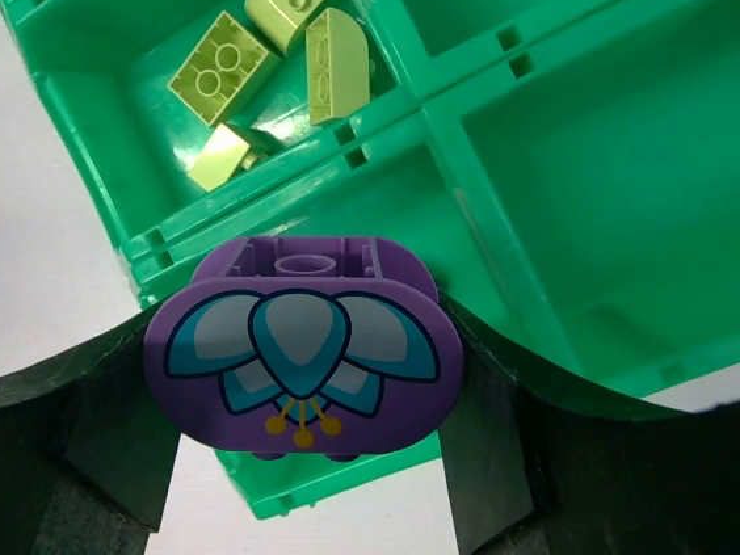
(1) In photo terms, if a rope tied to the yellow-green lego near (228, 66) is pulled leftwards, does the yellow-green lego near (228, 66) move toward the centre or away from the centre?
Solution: Away from the centre.
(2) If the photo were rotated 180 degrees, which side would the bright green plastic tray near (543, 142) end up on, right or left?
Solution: Left.
